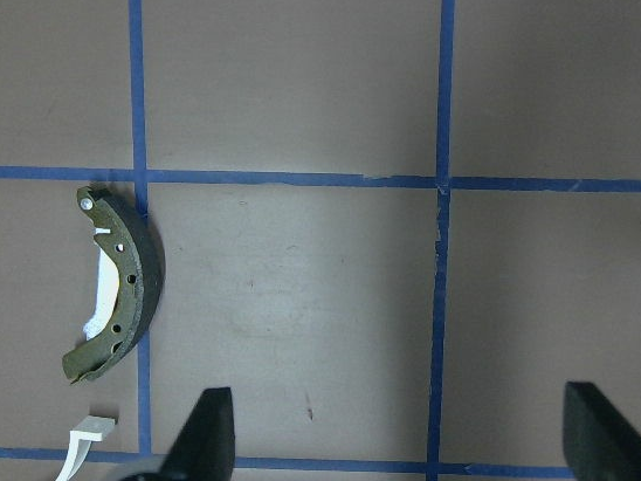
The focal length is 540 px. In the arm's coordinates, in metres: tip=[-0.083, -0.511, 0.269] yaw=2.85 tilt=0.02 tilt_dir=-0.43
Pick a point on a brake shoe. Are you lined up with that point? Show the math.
Brake shoe: at (129, 294)
Where the gripper would land: (375, 239)
Error right in the picture ~ -0.191 m
Error up in the picture ~ -0.039 m
Picture right, in the arm's axes = (cos(yaw), sin(yaw)) = (cos(2.85), sin(2.85)) = (-0.958, 0.287)
Picture up, in the arm's axes = (-sin(yaw), cos(yaw)) = (-0.287, -0.958)
Move = error right * picture right + error up * picture up = -0.191 * (-0.958, 0.287) + (-0.039) * (-0.287, -0.958) = (0.194, -0.017) m
Goal = tip + move = (-0.083, -0.511) + (0.194, -0.017) = (0.111, -0.528) m
Distance to move = sqrt(0.194**2 + (-0.017)**2) = 0.195 m
Lined up (within 0.02 m)? 0.195 >= 0.02, so no
